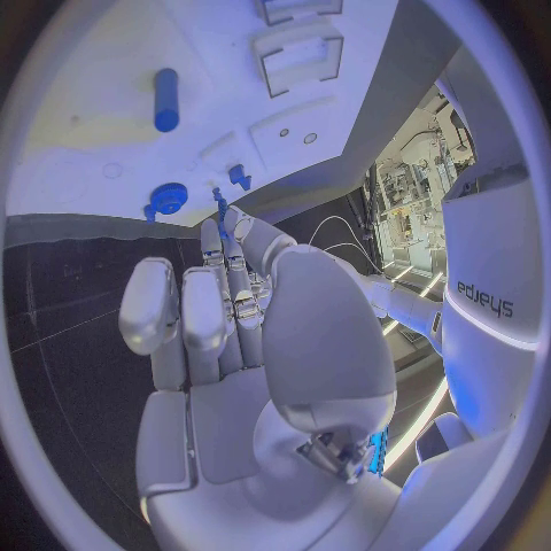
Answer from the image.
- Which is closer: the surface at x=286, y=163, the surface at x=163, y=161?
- The surface at x=163, y=161.
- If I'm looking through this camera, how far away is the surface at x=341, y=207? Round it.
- Around 69 cm.
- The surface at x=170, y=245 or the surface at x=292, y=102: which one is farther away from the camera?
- The surface at x=170, y=245.
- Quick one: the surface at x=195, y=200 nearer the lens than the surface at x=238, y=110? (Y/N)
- N.
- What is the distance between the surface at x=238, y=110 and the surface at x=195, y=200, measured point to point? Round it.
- Around 18 cm.
